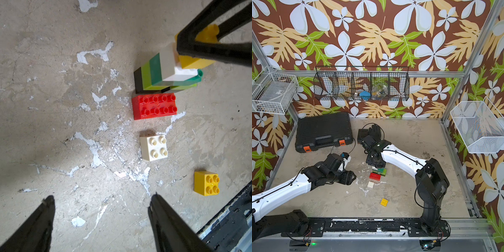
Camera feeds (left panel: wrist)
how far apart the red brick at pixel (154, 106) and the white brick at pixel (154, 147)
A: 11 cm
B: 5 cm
B
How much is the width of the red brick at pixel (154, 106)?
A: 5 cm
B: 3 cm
B
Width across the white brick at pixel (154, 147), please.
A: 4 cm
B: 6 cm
A
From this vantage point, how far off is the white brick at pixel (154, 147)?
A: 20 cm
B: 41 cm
A
